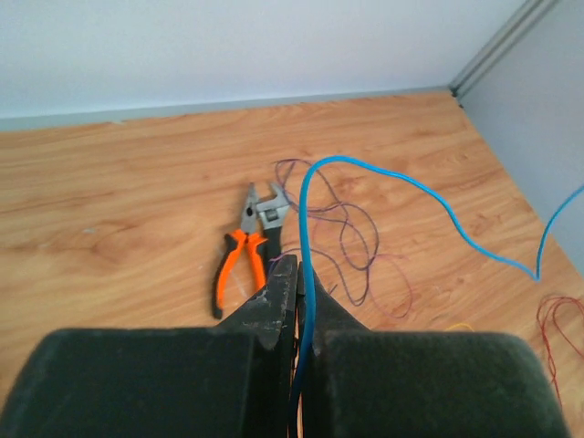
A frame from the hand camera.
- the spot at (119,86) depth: 41.1 centimetres
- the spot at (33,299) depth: 30.6 centimetres
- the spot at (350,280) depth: 43.2 centimetres
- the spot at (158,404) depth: 3.0 centimetres
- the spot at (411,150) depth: 59.2 centimetres
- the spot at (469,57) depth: 70.7 centimetres
